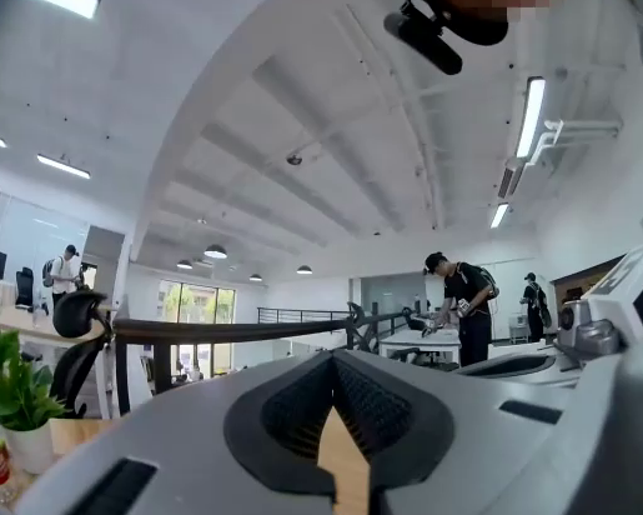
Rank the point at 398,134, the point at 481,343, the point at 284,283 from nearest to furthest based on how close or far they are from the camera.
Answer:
the point at 481,343 → the point at 398,134 → the point at 284,283

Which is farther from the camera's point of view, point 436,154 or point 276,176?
point 276,176

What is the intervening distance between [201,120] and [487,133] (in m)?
3.540

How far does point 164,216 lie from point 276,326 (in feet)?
18.815

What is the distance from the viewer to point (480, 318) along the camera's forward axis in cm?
142.9

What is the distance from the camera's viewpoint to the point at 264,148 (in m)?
3.048

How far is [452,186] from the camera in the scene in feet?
11.051

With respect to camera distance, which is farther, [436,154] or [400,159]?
[400,159]

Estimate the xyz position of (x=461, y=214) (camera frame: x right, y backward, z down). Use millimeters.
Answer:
(3753, -4308, -1183)

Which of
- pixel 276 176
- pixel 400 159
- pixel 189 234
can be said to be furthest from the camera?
pixel 189 234

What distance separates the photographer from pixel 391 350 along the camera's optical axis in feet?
5.764

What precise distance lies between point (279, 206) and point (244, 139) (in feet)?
7.220

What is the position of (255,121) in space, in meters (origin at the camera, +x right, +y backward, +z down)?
(-1.029, -2.482, -2.080)

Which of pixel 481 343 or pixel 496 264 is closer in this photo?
pixel 481 343

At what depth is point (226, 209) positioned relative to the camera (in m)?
4.665

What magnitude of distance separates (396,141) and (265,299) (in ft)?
23.047

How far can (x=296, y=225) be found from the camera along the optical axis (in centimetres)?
592.6

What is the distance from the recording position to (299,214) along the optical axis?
5.285 meters

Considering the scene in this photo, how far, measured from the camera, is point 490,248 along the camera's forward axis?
13.845ft

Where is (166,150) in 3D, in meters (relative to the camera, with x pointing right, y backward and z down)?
(-1.203, -1.125, -0.827)

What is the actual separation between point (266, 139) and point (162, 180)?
196.4 centimetres

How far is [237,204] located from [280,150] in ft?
6.526

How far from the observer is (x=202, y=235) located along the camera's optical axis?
18.632 ft
